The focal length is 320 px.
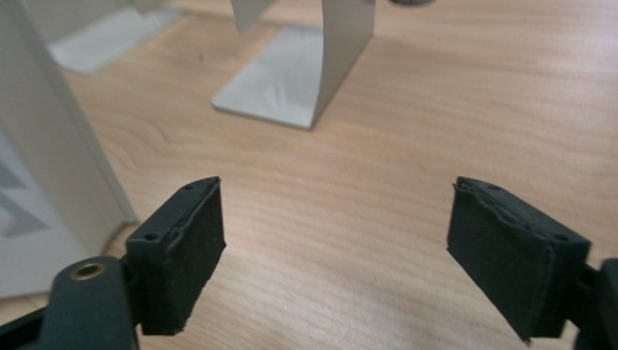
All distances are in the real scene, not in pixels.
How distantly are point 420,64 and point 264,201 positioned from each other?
0.163 m

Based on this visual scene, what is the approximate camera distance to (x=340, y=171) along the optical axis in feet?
0.612

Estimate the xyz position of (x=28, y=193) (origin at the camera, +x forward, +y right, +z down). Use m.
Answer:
(0.126, -0.112, 0.007)

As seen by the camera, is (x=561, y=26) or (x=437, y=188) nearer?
(x=437, y=188)

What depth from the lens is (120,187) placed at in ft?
0.546

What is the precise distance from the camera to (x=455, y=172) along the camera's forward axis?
0.580 feet

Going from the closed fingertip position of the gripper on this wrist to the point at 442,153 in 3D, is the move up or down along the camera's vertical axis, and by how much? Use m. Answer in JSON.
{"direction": "up", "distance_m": 0.021}

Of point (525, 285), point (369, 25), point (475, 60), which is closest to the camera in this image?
point (525, 285)

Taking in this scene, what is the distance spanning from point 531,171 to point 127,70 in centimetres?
31.6

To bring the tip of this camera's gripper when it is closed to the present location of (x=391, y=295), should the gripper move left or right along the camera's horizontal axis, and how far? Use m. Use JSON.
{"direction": "right", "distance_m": 0.028}

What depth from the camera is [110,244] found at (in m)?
0.171

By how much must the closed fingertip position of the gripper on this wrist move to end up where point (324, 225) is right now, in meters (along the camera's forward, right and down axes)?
(0.054, 0.000, 0.018)

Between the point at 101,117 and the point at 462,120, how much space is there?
25.9 centimetres

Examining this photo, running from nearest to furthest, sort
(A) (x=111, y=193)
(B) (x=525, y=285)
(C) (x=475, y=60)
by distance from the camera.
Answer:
(B) (x=525, y=285) < (A) (x=111, y=193) < (C) (x=475, y=60)

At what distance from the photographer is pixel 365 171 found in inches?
7.27

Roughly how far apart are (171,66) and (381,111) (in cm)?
18.6

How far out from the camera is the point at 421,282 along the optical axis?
0.144 meters

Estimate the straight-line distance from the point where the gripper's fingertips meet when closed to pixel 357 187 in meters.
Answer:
0.069

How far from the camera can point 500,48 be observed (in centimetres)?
24.3

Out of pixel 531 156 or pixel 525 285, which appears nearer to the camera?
pixel 525 285

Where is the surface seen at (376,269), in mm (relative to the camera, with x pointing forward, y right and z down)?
(149, 33, 44)

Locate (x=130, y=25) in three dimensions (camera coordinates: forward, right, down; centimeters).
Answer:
(33.8, -19.1, -16.2)

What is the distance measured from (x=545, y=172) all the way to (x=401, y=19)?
0.624 feet

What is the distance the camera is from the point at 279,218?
0.562 ft

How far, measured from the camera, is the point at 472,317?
0.132m

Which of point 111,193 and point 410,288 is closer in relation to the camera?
point 410,288

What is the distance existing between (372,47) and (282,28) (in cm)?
9.0
